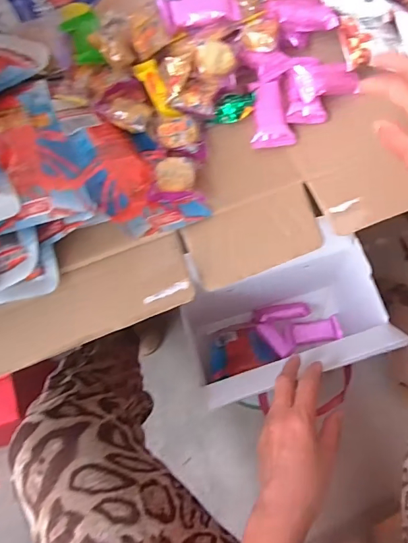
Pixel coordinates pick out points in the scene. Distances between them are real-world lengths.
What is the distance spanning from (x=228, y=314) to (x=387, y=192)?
1.307 feet

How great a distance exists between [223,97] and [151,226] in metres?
0.17

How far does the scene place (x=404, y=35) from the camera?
0.45 meters

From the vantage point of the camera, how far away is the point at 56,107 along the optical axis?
1.540ft

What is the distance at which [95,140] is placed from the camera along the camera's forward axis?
1.530 feet

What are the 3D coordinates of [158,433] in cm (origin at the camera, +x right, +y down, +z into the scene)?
(-7.5, 28.8, 85.0)

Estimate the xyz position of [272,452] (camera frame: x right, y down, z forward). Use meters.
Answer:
(0.071, 0.173, 0.444)

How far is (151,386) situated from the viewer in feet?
2.94

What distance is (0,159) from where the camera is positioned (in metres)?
0.42

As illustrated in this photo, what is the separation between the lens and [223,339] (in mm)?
772

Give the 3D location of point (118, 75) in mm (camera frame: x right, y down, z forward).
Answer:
(-92, -221, 481)

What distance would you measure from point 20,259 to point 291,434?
0.30 m

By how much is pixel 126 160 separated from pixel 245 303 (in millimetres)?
389

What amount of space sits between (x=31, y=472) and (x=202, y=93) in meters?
0.40

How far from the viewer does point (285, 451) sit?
1.421 ft

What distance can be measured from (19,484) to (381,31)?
580 millimetres

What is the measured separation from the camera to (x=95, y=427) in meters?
0.44

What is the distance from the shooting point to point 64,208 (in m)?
0.42
